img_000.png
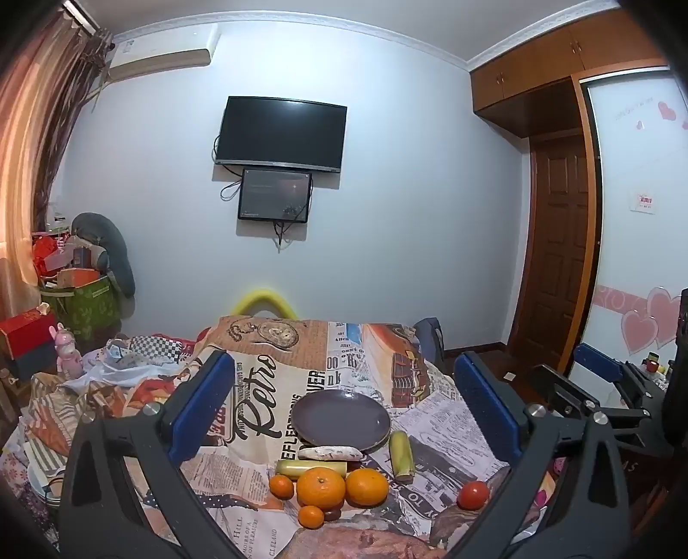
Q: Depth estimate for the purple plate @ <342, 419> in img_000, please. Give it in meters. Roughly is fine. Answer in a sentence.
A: The purple plate @ <342, 419> in img_000 appears at a camera distance of 0.5 m.
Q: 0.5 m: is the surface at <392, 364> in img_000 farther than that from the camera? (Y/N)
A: Y
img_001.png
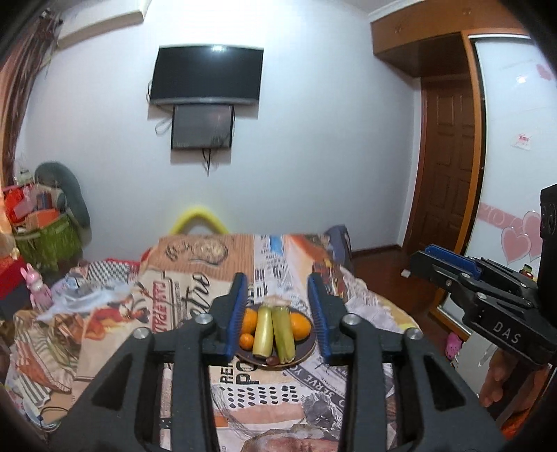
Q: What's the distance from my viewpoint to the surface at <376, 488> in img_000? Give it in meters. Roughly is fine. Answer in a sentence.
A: The camera sees the surface at <376, 488> in img_000 at a depth of 0.3 m.
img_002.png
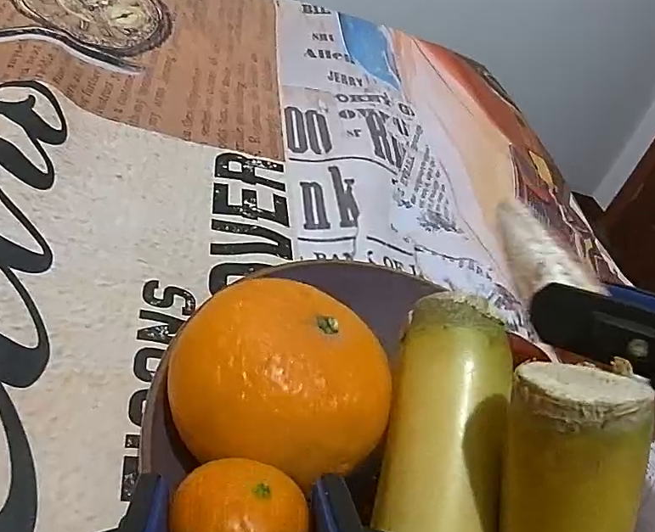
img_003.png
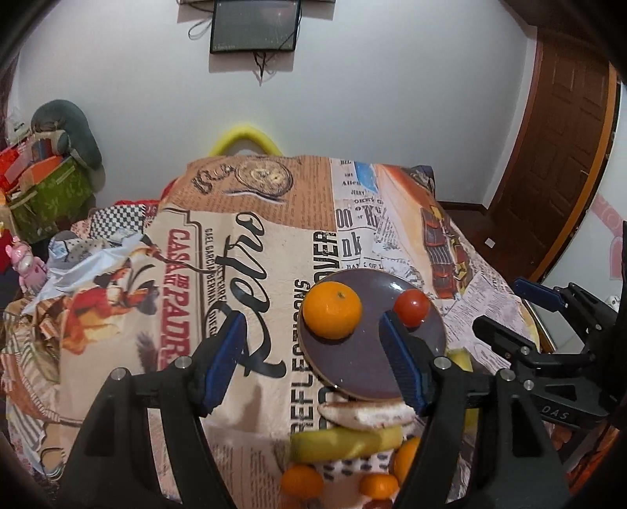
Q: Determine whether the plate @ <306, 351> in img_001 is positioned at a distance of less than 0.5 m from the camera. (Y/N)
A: Y
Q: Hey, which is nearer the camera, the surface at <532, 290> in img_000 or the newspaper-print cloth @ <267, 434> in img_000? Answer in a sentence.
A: Looking at the surface at <532, 290> in img_000 and the newspaper-print cloth @ <267, 434> in img_000, what sits nearer the lens is the newspaper-print cloth @ <267, 434> in img_000.
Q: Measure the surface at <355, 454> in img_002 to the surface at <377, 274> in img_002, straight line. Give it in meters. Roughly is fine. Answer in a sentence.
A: Measured point to point, the surface at <355, 454> in img_002 and the surface at <377, 274> in img_002 are 0.1 m apart.
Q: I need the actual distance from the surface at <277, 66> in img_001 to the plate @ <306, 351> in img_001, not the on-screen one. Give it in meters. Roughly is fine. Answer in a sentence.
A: As the crow flies, the surface at <277, 66> in img_001 to the plate @ <306, 351> in img_001 is 1.7 m.
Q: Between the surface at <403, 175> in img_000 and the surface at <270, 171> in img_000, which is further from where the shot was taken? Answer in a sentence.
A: Between the surface at <270, 171> in img_000 and the surface at <403, 175> in img_000, the more distant from the lens is the surface at <403, 175> in img_000.
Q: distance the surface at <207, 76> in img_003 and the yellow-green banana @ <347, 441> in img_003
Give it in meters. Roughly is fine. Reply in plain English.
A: Straight-line distance, the surface at <207, 76> in img_003 to the yellow-green banana @ <347, 441> in img_003: 1.3 m.
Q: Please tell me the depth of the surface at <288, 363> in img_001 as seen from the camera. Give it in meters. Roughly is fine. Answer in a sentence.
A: The surface at <288, 363> in img_001 appears at a camera distance of 0.3 m.
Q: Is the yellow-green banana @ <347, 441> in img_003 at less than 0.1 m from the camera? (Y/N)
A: N
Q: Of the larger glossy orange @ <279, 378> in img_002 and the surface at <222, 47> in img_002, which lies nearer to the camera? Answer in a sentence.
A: When the larger glossy orange @ <279, 378> in img_002 and the surface at <222, 47> in img_002 are compared by distance to the camera, the closer is the larger glossy orange @ <279, 378> in img_002.
